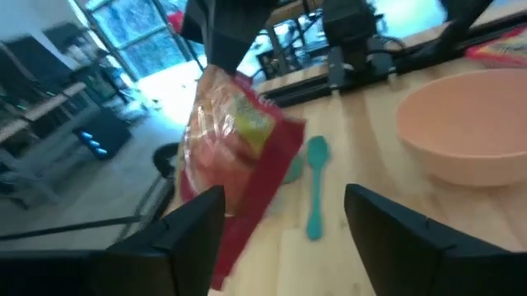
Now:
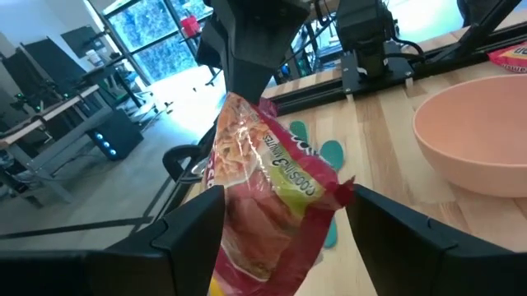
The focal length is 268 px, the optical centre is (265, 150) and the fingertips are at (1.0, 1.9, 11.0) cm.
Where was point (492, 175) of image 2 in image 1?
[467, 168]
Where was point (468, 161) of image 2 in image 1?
[444, 155]
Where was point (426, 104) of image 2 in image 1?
[408, 98]
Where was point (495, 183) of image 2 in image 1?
[469, 176]
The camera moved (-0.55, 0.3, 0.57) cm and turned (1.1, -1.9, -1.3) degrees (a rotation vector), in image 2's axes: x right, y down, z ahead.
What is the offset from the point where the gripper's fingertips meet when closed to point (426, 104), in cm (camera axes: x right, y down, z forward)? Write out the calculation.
In image 1: (408, 98)
Lens distortion: small
Without the rotation = (408, 98) rotated by (-1.1, 1.9, 1.3) degrees = (420, 106)
Shift in x = 420 - 426 = -6 px, too small to triangulate
Depth by eye ~ 30.0 cm
Right of the camera ~ 18.3 cm
Down from the camera ~ -5.3 cm
Offset = (right, down, depth) - fingertips = (18.3, -5.3, 30.0) - (1.0, 1.9, 11.0) = (17.3, -7.2, 19.0) cm
Between the fingers? no
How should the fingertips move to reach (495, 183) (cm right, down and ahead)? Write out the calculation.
In image 1: (469, 176)
Lens distortion: small
Without the rotation = (469, 176) rotated by (-1.1, 1.9, 1.3) degrees = (483, 187)
Shift in x = 483 - 495 = -12 px
Pixels from centre = 483 - 265 = 218 px
Depth = (focal length * move right - pixels from centre * move ahead) / shift = (268 * (-0.55) - 218 * 0.57) / (-12) = (-147.4 - 124.26) / (-12) = -271.66 / (-12) = 22.6 cm
Right of the camera ~ 19.7 cm
Down from the camera ~ 2.8 cm
Offset = (right, down, depth) - fingertips = (19.7, 2.8, 22.6) - (1.0, 1.9, 11.0) = (18.7, 0.9, 11.6) cm
Between the fingers? no
